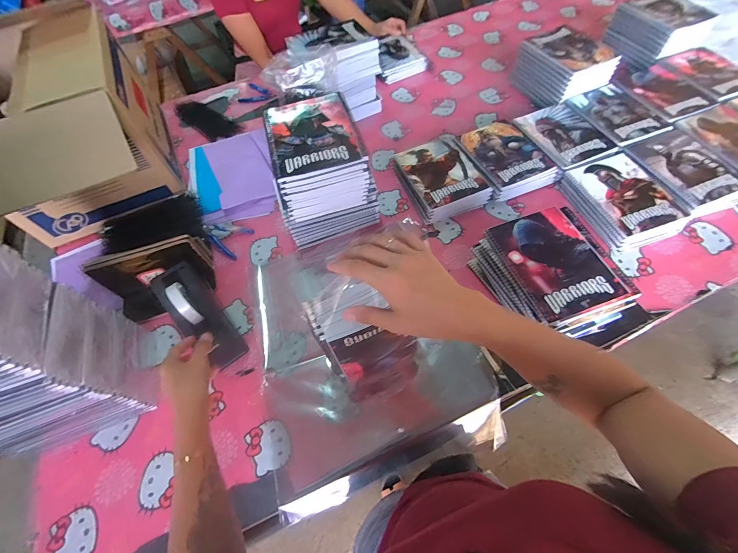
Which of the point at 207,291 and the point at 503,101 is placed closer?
the point at 207,291

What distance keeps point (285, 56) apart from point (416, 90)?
47.7 centimetres

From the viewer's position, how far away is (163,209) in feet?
3.479

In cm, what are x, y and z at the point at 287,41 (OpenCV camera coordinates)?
(-21.9, -63.4, 89.8)

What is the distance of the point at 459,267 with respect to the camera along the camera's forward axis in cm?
70.8

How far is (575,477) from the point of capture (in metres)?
1.288

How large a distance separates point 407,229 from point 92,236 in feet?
2.649

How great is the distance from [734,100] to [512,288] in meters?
0.883

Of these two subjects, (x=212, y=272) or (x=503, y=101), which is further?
(x=503, y=101)

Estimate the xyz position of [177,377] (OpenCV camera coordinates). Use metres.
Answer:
(-0.265, 0.140, 0.462)

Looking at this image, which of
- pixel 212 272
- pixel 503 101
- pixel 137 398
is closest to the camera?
pixel 137 398

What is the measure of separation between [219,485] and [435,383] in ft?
1.231

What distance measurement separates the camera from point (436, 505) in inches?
16.48

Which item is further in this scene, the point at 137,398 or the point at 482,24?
the point at 482,24

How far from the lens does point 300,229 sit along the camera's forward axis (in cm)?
72.3

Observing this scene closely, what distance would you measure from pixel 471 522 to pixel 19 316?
55.8 cm

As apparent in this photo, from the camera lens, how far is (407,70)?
1066 mm

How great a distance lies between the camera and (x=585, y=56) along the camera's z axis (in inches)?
34.50

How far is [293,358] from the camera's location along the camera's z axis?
0.643 metres

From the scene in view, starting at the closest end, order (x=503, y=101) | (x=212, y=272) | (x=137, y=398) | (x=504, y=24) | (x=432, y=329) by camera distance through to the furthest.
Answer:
1. (x=432, y=329)
2. (x=137, y=398)
3. (x=212, y=272)
4. (x=503, y=101)
5. (x=504, y=24)

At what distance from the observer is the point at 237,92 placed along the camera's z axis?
112.9 cm

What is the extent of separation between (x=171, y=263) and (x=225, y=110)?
24.88 inches

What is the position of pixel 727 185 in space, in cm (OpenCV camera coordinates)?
(77.2, -19.7, 71.9)
